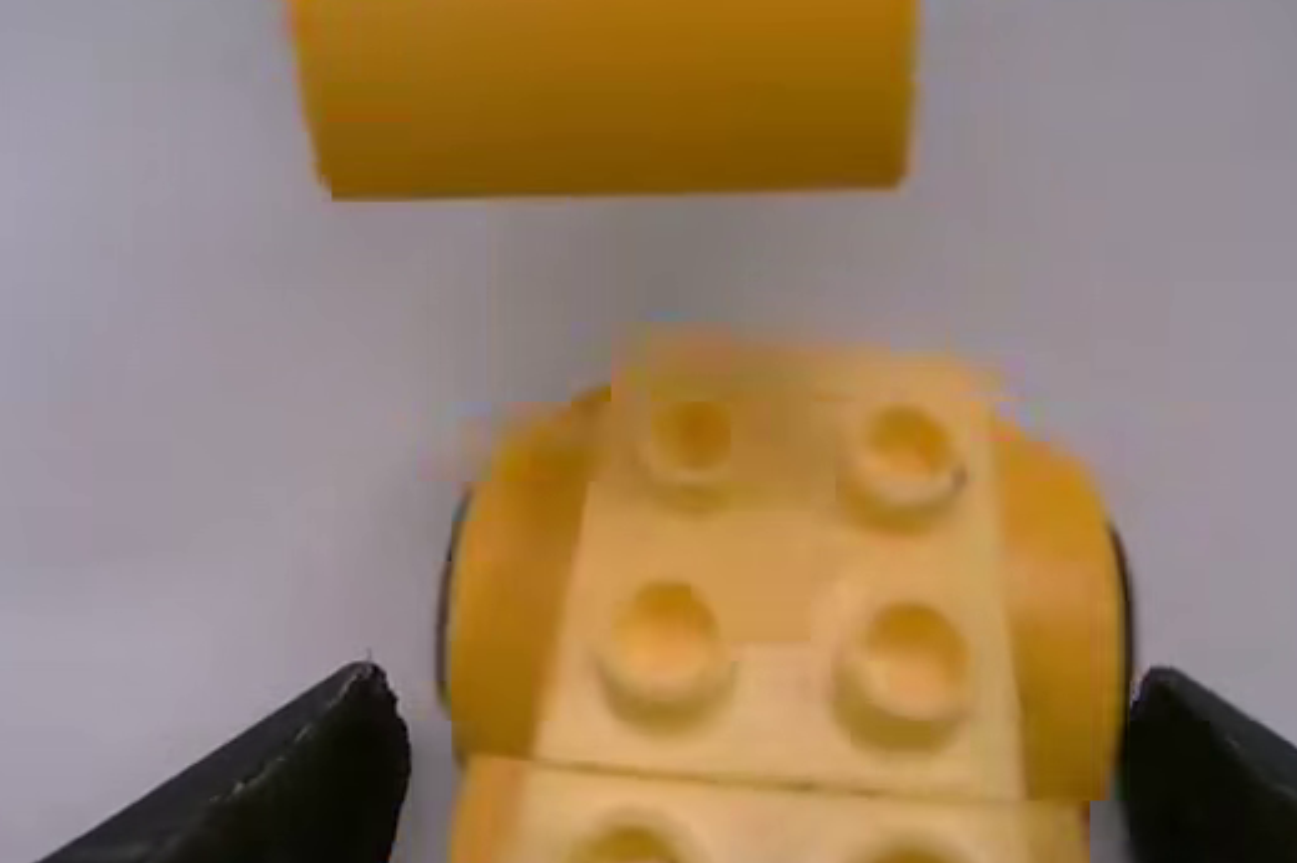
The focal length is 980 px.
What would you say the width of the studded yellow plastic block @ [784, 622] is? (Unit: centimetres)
3.1 cm
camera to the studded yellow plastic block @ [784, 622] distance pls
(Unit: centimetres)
6.7 cm
